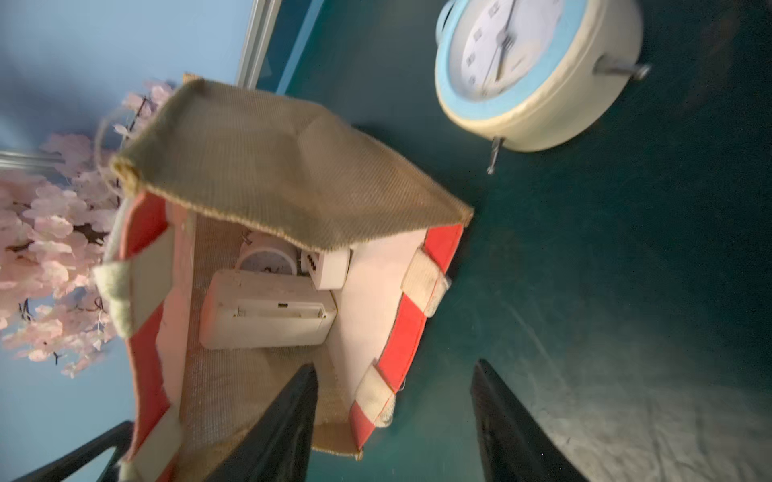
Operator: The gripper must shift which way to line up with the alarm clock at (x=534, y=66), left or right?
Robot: right
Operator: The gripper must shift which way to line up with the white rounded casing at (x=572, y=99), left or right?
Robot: right
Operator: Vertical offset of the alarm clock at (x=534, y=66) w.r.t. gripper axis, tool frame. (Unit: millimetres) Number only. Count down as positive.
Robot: -96
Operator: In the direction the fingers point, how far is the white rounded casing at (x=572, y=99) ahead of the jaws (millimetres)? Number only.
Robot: 72
